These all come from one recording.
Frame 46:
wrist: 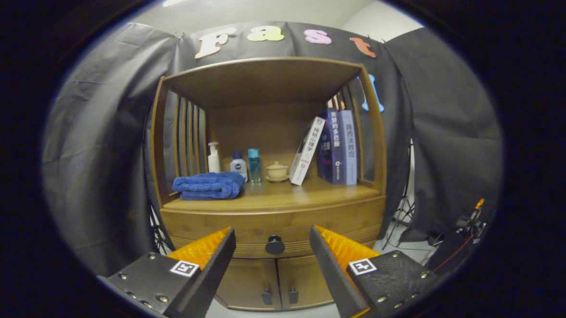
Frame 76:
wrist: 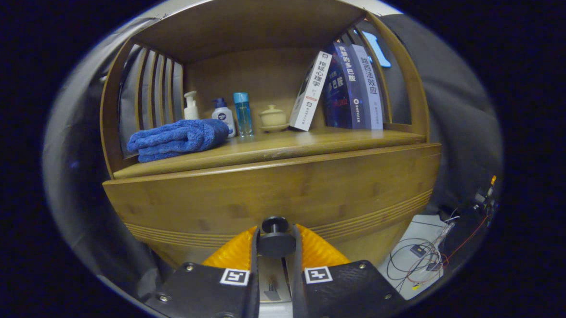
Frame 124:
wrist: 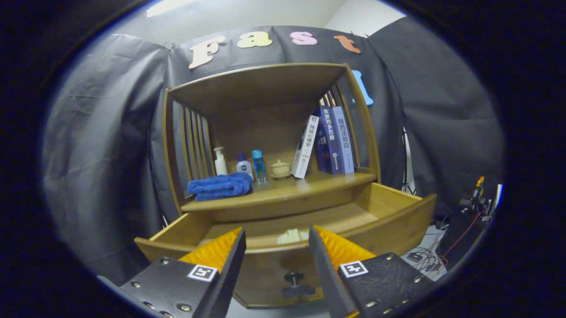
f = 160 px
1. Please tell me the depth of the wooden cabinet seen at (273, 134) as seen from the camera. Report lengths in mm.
712 mm
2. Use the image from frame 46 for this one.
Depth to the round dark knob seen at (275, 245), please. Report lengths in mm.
256 mm
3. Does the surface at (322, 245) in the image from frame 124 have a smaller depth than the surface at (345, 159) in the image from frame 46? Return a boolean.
true
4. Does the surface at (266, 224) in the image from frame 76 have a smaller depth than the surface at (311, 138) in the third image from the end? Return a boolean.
true
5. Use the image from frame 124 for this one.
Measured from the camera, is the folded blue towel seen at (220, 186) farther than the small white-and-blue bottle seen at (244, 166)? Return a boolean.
false
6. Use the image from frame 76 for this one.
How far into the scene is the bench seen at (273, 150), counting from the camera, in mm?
169 mm
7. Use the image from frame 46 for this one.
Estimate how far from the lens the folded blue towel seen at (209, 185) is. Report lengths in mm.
345 mm
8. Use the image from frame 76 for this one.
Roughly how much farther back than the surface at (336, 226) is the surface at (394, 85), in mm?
384 mm
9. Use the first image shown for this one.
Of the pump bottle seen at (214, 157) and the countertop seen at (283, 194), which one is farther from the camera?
the pump bottle
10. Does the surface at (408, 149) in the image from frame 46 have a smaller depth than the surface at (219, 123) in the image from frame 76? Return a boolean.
false
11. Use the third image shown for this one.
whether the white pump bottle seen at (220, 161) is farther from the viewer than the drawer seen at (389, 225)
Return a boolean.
true
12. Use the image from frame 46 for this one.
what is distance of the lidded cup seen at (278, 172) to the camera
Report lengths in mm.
551 mm
